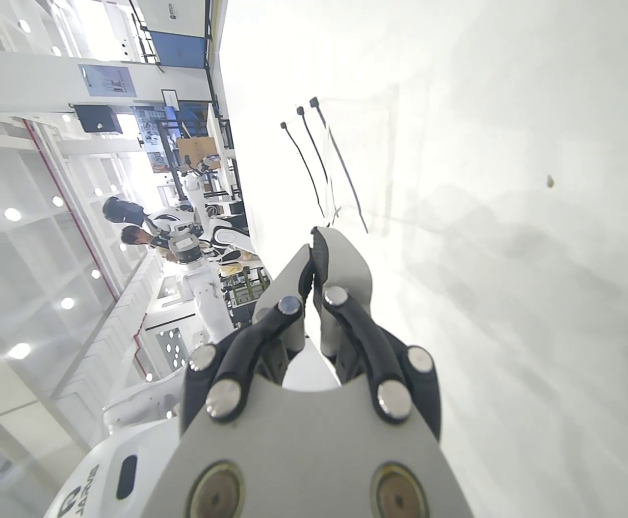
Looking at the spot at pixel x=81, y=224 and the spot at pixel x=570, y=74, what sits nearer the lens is the spot at pixel x=570, y=74.
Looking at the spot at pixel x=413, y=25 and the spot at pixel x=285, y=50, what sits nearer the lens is the spot at pixel x=413, y=25.
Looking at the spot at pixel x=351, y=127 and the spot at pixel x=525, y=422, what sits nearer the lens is the spot at pixel x=525, y=422.
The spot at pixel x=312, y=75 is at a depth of twenty-one centimetres.
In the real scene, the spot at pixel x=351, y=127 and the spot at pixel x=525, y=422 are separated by twenty-one centimetres, point to point.
